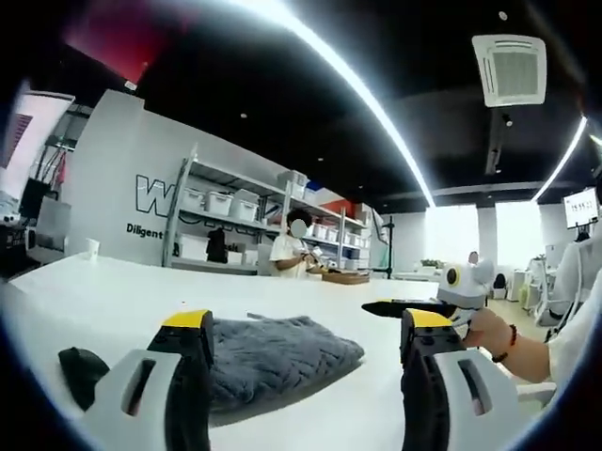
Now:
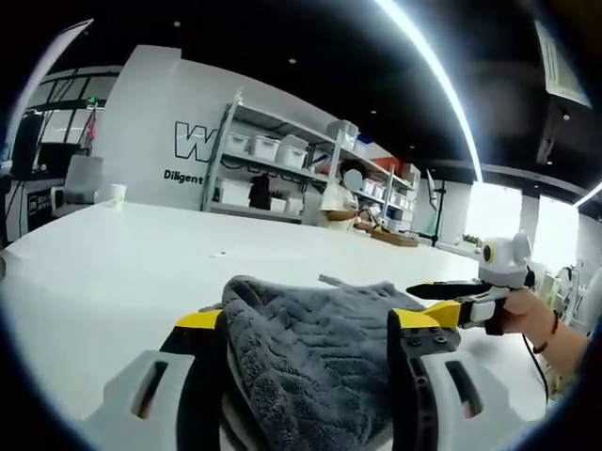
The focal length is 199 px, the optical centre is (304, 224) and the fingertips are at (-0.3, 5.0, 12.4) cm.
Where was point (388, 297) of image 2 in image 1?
[300, 326]
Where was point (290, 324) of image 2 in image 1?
[221, 340]
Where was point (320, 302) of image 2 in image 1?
[243, 327]
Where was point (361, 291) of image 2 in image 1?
[278, 322]
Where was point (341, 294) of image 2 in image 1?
[260, 323]
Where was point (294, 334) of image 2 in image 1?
[224, 345]
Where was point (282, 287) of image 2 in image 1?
[220, 319]
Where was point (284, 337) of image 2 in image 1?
[218, 347]
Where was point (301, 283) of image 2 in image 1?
[234, 317]
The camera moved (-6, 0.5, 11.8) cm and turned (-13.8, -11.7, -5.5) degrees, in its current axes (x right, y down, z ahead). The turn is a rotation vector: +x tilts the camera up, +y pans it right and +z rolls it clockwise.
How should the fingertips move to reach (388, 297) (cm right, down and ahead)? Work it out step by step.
Same point in image 1: (300, 326)
Lens distortion: too large to triangulate
Depth by eye: about 23.5 cm
Right of the camera: about 11.1 cm
Down from the camera: about 9.7 cm
Offset = (right, down, depth) - fingertips = (11.1, 9.7, 23.5) - (-0.3, 5.0, 12.4) = (11.4, 4.7, 11.1) cm
Between the fingers? no
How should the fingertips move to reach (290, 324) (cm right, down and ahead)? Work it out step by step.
Same point in image 1: (221, 340)
Lens distortion: too large to triangulate
Depth by eye: about 15.2 cm
Right of the camera: about -1.2 cm
Down from the camera: about 8.4 cm
Offset = (right, down, depth) - fingertips = (-1.2, 8.4, 15.2) - (-0.3, 5.0, 12.4) = (-0.9, 3.4, 2.8) cm
Between the fingers? no
